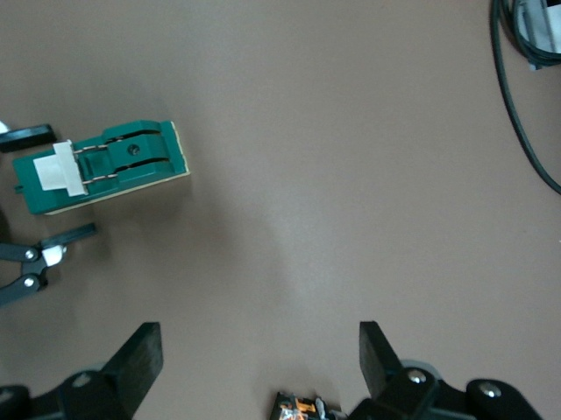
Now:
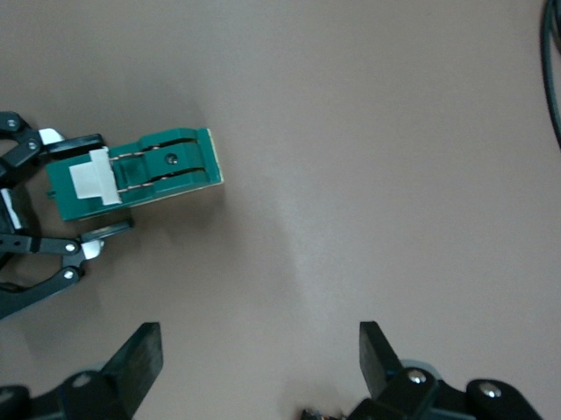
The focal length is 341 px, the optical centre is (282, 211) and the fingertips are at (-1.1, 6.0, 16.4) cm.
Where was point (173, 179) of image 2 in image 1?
[137, 170]
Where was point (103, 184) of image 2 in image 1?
[68, 175]
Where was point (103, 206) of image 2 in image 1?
[70, 197]
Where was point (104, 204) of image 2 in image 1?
[70, 195]
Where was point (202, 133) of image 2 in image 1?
[165, 126]
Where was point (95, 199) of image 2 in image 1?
[61, 190]
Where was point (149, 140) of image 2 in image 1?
[112, 132]
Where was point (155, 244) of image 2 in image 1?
[124, 237]
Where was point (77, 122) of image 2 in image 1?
[41, 116]
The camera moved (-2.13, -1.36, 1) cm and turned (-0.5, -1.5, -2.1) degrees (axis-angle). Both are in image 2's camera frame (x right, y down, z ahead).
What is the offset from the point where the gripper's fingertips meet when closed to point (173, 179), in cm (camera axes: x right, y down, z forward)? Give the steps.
Same point in image 1: (137, 170)
Lens distortion: small
Corrected for the turn = (137, 170) rotated by (0.5, 1.5, 2.1) degrees = (149, 162)
Parallax in x = 149 - 173 = -24 px
Pixels from centre = 149 - 282 = -133 px
Depth = (focal length * move right - pixels from centre * move ahead) / parallax = (341 * (-2.13) - (-133) * 1) / (-24) = (-726.33 - (-133)) / (-24) = -593.33 / (-24) = 24.7 cm
Right of the camera = (x - centre x) * depth / focal length = (173 - 282) * 24.7 / 341 = -7.9 cm
Down from the camera = (y - centre y) * depth / focal length = (179 - 211) * 24.7 / 341 = -2.3 cm
From the fingertips = (right, down, depth) - fingertips = (-7.9, -2.3, 24.7) - (-1.1, 6.0, 16.4) = (-6.8, -8.3, 8.3) cm
Would the fingertips close on that exact spot? no
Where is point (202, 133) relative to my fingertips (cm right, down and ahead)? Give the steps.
Same point in image 1: (165, 126)
Lens distortion: small
Corrected for the turn = (165, 126) rotated by (0.5, 1.5, 2.1) degrees = (178, 120)
Parallax in x = 178 - 202 = -24 px
Pixels from centre = 178 - 282 = -104 px
Depth = (focal length * move right - pixels from centre * move ahead) / parallax = (341 * (-2.13) - (-104) * 1) / (-24) = (-726.33 - (-104)) / (-24) = -622.33 / (-24) = 25.9 cm
Right of the camera = (x - centre x) * depth / focal length = (202 - 282) * 25.9 / 341 = -6.1 cm
Down from the camera = (y - centre y) * depth / focal length = (133 - 211) * 25.9 / 341 = -5.9 cm
From the fingertips = (right, down, depth) - fingertips = (-6.1, -5.9, 25.9) - (-1.1, 6.0, 16.4) = (-5.0, -11.9, 9.5) cm
Would the fingertips close on that exact spot? no
